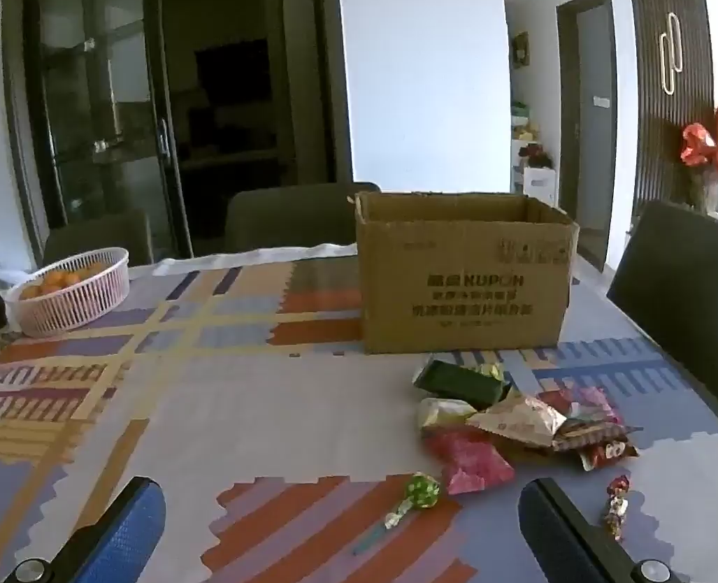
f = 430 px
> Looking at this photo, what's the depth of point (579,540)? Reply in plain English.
0.2 feet or so.
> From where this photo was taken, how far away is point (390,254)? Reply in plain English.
Its depth is about 1.4 feet.
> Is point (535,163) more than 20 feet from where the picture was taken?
Nope
